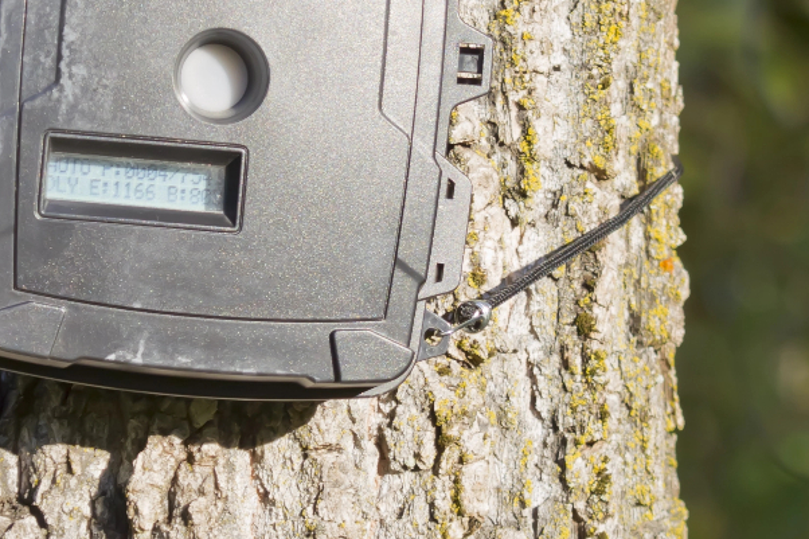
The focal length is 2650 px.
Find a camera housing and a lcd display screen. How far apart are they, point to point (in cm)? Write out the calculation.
Camera housing: at (211, 40), depth ≈ 78.7 cm
Lcd display screen: at (139, 180), depth ≈ 78.9 cm
Difference in the image plane ≈ 4.7 cm
Depth difference = 78.9 - 78.7 = 0.2 cm
Distance = √(difference in the image plane² + depth difference²) = √(4.7² + 0.2²) = 4.7 cm
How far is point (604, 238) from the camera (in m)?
0.883
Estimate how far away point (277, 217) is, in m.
0.790
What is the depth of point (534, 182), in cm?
86.6
